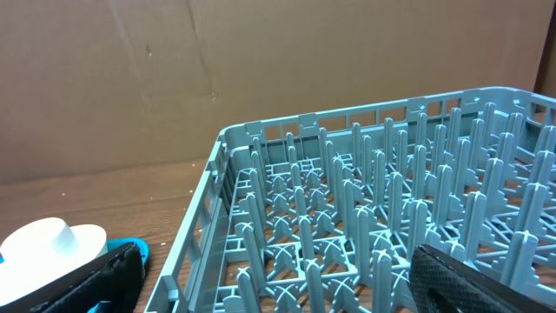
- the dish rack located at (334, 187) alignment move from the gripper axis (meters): right: 0.078, down: 0.125
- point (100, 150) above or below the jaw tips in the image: above
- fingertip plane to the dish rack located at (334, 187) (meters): 0.255
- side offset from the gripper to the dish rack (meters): right: 0.078
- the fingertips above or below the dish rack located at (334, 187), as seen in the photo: below
